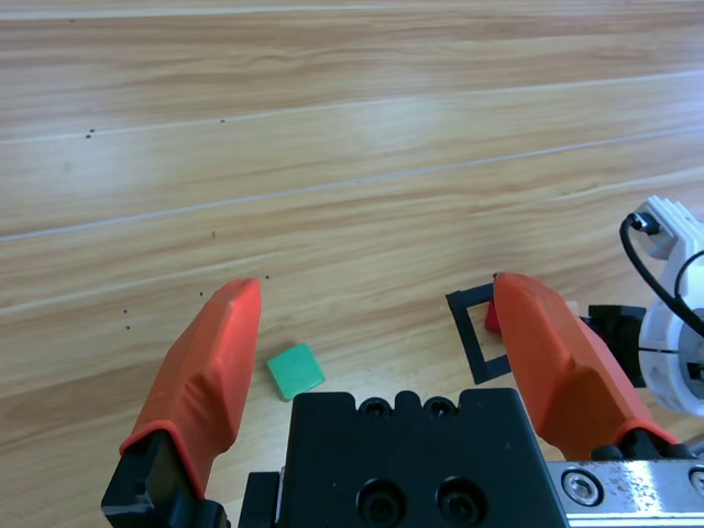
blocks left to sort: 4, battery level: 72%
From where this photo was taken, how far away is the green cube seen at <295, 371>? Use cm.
Approximately 39.9 cm.
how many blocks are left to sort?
there are 4 blocks left to sort.
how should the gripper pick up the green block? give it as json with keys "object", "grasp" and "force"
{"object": "green block", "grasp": "center it between the two fingers and close on opposite sides", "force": "gentle"}
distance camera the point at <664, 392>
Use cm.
Approximately 30.2 cm.
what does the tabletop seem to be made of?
it looks like wood or a wood-grain laminate.
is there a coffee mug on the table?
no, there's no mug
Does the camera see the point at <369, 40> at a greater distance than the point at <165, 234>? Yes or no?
Yes.
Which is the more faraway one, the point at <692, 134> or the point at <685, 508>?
The point at <692, 134>.
